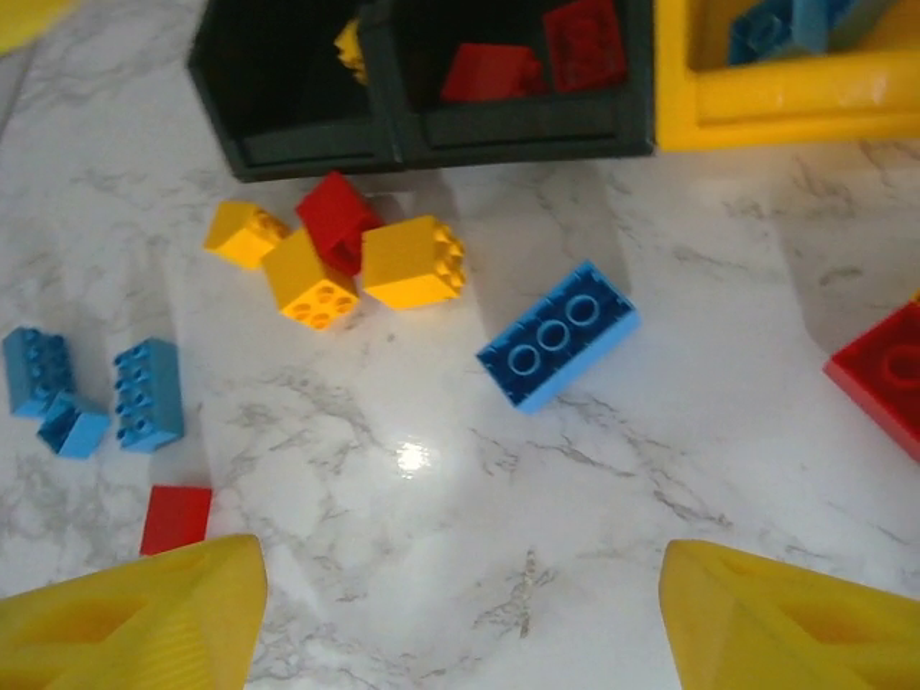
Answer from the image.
Sliding the camera sideways to centre the yellow bin at pixel [776, 94], which way should it move, left or right?
A. right B. left
-> A
The yellow bin at pixel [776, 94] would end up on which side, left or right, if the picture were turned through 180°?
A. right B. left
-> B
